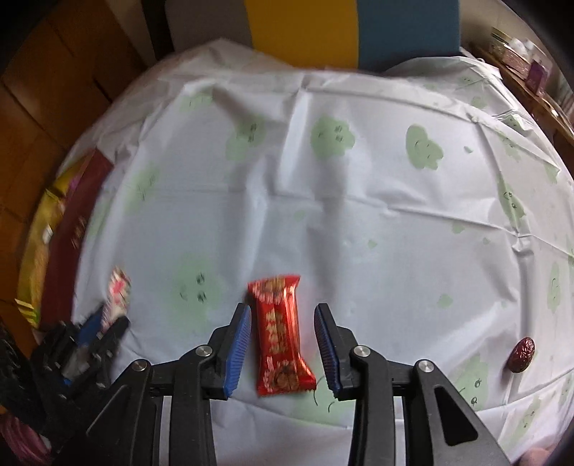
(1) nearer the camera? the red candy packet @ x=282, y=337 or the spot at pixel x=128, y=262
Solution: the red candy packet @ x=282, y=337
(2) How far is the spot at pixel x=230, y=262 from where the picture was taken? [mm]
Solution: 176 millimetres
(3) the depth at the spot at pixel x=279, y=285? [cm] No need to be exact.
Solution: 15 centimetres
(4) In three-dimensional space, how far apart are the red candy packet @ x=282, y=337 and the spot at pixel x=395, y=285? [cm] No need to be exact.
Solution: 9 centimetres
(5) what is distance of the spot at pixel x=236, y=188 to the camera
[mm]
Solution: 200 millimetres
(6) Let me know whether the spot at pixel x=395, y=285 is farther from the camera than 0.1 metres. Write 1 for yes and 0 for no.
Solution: 1
